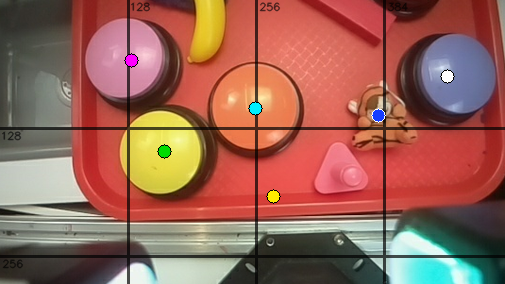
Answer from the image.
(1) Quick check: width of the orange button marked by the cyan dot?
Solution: 80 mm
